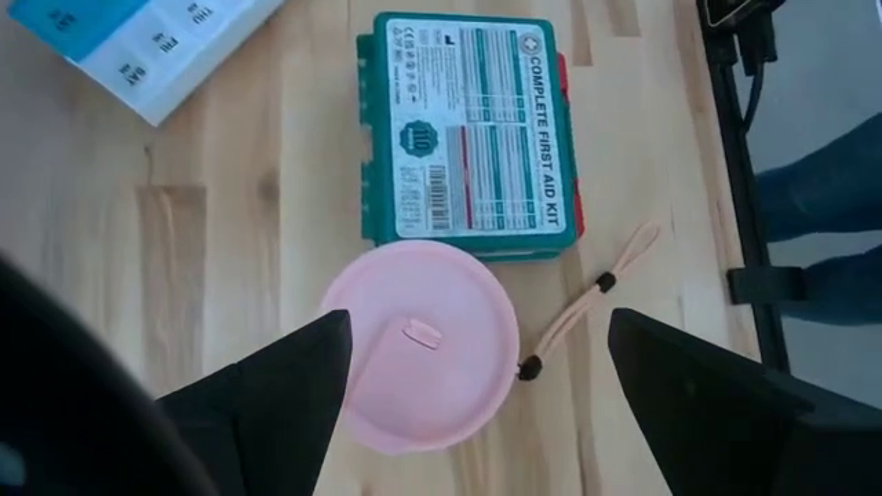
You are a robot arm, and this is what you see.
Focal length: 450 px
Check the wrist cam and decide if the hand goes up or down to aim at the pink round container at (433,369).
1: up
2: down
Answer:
2
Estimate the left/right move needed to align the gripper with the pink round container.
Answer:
Left 0.6 inches.
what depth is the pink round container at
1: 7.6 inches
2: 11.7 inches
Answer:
1
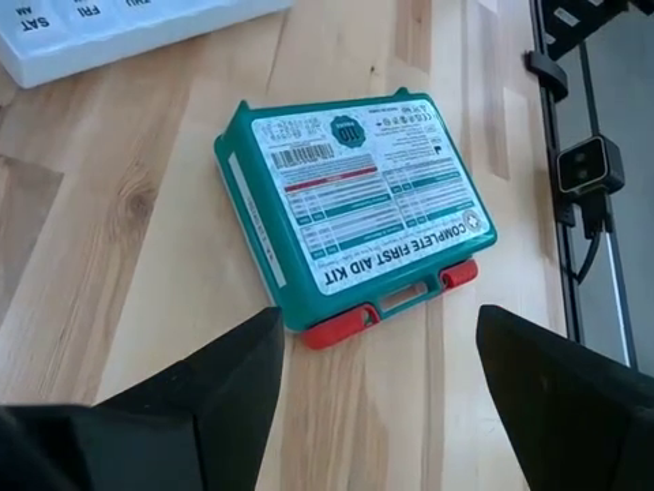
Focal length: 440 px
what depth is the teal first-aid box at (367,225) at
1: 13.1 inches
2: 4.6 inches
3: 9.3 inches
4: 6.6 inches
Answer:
3
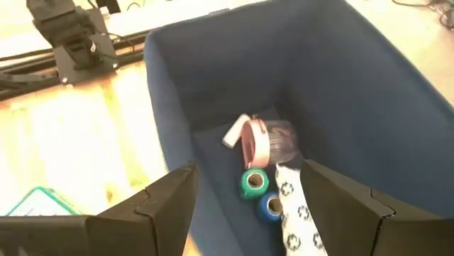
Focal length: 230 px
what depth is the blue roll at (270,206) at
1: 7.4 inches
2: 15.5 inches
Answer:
2
